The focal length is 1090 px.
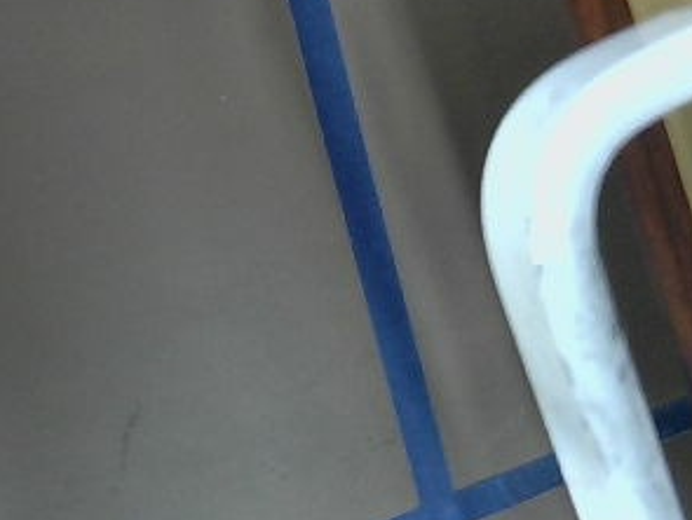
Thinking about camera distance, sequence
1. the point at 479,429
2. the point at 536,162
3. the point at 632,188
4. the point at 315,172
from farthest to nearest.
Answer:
the point at 479,429
the point at 315,172
the point at 632,188
the point at 536,162

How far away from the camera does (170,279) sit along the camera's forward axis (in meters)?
0.26

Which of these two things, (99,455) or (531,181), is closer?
(531,181)

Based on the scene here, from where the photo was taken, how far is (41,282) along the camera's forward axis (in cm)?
24.4

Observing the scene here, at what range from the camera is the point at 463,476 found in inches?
11.41

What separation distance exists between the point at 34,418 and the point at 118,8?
96mm

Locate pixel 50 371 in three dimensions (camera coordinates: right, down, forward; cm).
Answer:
(-6.8, 2.6, 24.8)

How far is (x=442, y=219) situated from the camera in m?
0.28

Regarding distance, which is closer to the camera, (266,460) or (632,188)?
(632,188)

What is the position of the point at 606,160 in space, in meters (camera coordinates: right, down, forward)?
(0.031, -0.012, 0.133)

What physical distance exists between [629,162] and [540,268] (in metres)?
0.06

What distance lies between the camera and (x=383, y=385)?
278 millimetres

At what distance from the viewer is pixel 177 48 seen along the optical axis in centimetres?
24.8

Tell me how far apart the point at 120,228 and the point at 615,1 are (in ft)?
0.43

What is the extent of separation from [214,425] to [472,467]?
7.2cm

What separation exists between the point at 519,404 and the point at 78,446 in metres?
0.12

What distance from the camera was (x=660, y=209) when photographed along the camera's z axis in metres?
0.18

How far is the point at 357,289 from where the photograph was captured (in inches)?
10.71

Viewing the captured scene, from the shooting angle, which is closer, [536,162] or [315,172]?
[536,162]

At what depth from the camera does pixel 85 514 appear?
0.26 meters

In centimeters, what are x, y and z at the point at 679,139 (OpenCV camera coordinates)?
(4.8, -1.8, 16.0)

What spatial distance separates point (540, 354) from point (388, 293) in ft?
0.45

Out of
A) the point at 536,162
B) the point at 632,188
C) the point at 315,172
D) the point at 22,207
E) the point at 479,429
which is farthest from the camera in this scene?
the point at 479,429
